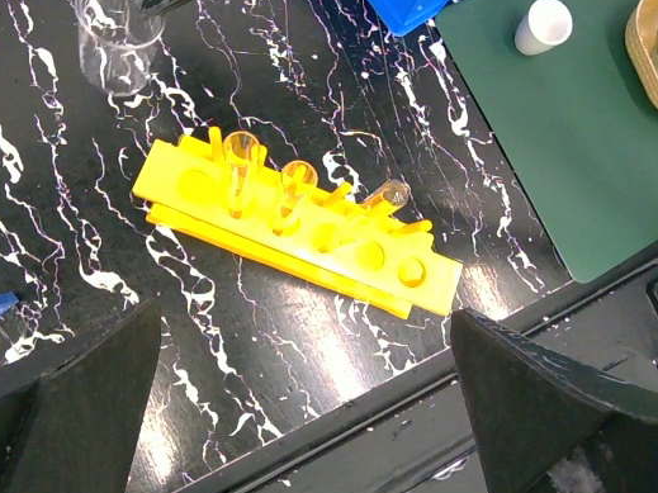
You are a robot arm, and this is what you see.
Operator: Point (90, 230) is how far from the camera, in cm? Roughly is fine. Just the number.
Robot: 39
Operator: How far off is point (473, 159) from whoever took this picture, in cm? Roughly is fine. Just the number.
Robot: 47
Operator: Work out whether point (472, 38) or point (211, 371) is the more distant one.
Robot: point (472, 38)
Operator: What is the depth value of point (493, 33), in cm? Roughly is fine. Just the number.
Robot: 49
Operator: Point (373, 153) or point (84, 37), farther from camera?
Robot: point (373, 153)
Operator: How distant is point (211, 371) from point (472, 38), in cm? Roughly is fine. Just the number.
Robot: 39
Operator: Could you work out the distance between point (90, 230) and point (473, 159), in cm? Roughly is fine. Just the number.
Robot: 34
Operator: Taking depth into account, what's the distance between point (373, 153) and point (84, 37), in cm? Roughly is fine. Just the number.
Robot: 25
